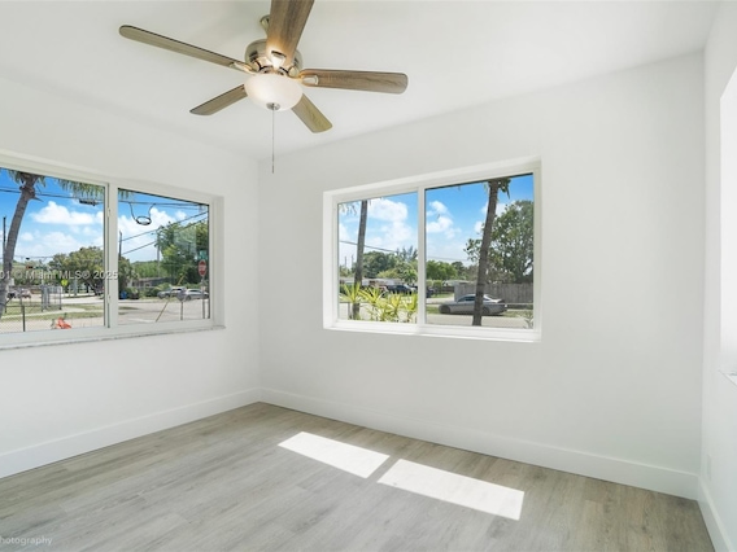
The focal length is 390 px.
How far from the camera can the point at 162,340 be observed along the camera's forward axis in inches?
135

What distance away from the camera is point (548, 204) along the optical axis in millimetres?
2660

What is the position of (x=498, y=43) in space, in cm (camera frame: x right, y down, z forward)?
(72, -128, 214)

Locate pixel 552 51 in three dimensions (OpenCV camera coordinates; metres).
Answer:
(1.05, -1.28, 2.21)

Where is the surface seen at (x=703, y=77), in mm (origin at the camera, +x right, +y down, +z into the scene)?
(1882, -1117, 2181)

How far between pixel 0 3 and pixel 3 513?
2.64 m

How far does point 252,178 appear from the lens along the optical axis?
4215 mm

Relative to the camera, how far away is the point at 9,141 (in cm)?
258

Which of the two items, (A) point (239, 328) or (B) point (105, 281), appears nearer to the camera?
(B) point (105, 281)

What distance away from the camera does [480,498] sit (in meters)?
2.27

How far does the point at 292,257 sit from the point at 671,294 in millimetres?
3082

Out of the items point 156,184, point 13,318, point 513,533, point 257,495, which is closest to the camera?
point 513,533

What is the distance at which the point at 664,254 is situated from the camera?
7.54 feet

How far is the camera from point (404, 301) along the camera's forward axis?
3.51 meters

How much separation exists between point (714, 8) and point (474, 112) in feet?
4.51

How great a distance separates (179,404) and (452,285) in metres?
2.67

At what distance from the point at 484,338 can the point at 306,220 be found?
2.04m

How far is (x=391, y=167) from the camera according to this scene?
335 cm

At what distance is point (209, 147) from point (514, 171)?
2.84 meters

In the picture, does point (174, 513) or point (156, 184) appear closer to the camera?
point (174, 513)

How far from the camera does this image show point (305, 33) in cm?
204

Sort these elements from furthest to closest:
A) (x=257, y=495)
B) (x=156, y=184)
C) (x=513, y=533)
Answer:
(x=156, y=184) > (x=257, y=495) > (x=513, y=533)

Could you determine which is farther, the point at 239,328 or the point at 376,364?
the point at 239,328
